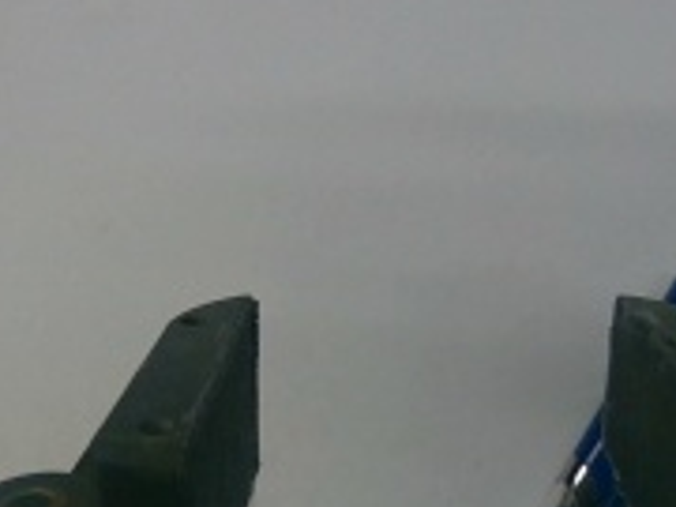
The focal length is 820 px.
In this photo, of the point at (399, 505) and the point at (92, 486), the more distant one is the point at (399, 505).
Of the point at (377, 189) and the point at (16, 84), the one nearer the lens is the point at (377, 189).
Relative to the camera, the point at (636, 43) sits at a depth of 19.1 cm.
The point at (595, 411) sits 16.6 cm from the camera.
